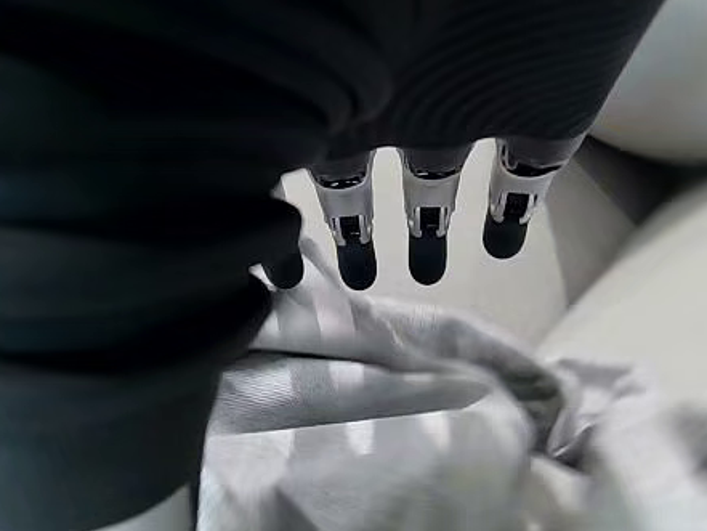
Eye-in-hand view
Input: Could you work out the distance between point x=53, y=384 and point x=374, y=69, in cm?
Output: About 5.5 cm.
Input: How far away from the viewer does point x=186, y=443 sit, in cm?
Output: About 7.2 cm.
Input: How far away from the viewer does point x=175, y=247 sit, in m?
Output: About 0.059 m.
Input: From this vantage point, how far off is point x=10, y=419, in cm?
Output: About 5.8 cm.
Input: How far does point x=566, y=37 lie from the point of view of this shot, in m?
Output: About 0.075 m.
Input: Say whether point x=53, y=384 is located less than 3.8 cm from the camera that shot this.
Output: No.
